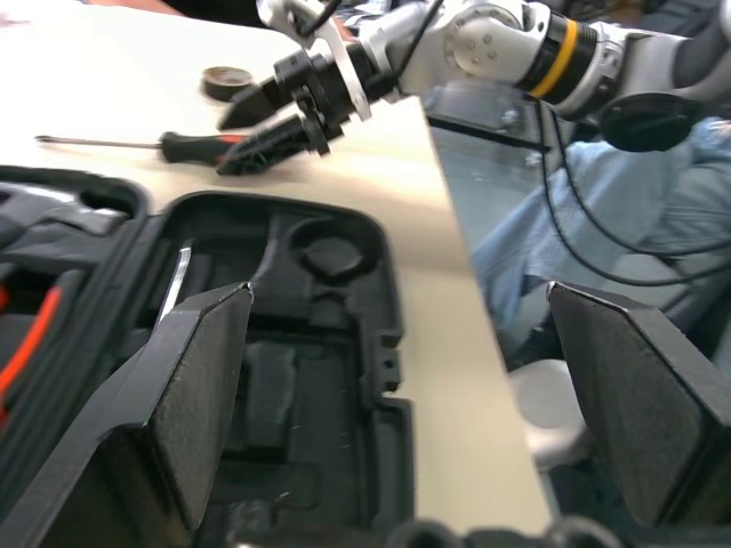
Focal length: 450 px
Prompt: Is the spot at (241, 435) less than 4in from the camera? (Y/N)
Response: N

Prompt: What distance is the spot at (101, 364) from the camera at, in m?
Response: Around 0.197m.

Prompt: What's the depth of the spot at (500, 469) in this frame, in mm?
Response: The depth is 217mm.

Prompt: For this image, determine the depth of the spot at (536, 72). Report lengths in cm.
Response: The spot at (536, 72) sits about 31.2cm away.

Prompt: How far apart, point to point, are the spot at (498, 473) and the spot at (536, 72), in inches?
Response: I'd say 10.3in.

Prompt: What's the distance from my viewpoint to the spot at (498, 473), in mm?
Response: That's 216mm.

